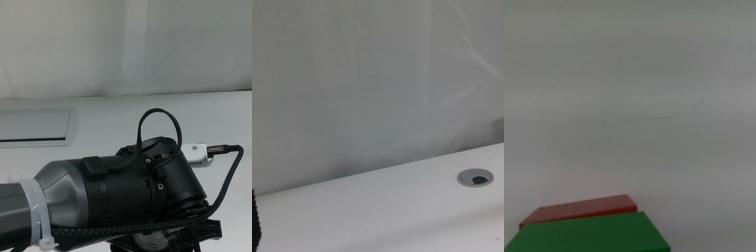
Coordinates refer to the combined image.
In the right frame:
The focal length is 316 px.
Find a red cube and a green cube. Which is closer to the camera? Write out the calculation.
Red cube: pixel (581, 209), depth ≈ 16.6 cm
Green cube: pixel (591, 234), depth ≈ 13.0 cm
Depths: 13.0 < 16.6
Closer: green cube
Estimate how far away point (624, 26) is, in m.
0.17
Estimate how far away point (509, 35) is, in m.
0.18
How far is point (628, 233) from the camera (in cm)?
12.9
